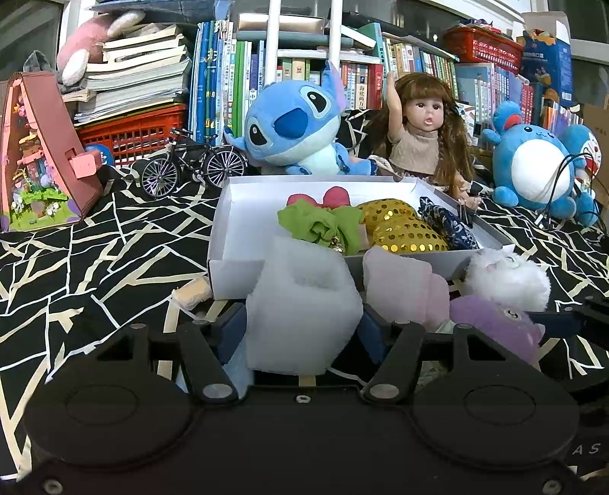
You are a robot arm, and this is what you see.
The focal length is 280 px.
From the camera's viewpoint, the closer of the white box @ (236, 212) and the patterned cloth @ (76, 266) is the patterned cloth.
Comparing how far the pale foam block @ (300, 300) and the point at (174, 176) are from the camera, the nearer is the pale foam block @ (300, 300).
The range from the camera to the point at (99, 148) is 39.3 cm.
The patterned cloth @ (76, 266) and the pale foam block @ (300, 300) sit about 24.9 cm from each other.
The point at (456, 177) lies at roughly 43.1 cm from the camera.
The camera's distance to the point at (236, 187) comes out to 38.6 cm.
Along the camera's viewing axis, the point at (456, 427) is 4.2 cm out.
